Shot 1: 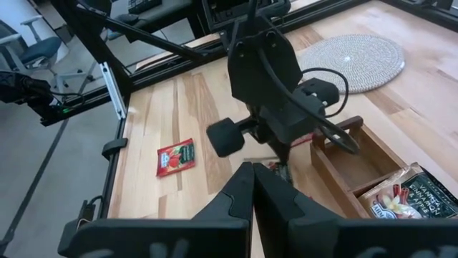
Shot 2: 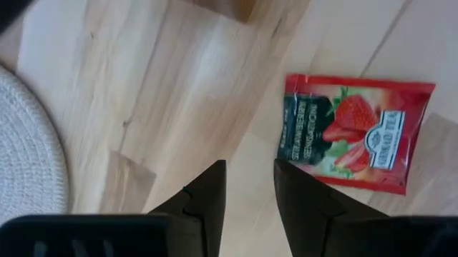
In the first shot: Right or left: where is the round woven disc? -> right
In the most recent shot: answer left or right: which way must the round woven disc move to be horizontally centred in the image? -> right
